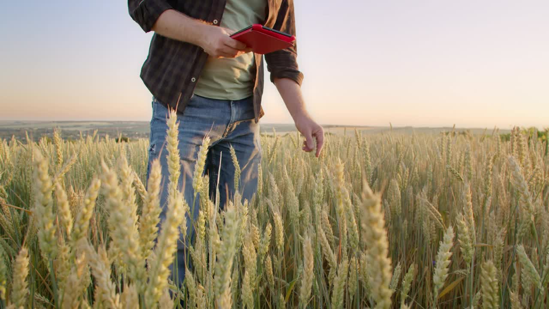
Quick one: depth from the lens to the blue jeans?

about 1.35 m

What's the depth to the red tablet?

about 1.20 m

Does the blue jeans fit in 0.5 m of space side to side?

yep

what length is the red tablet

about 0.20 m

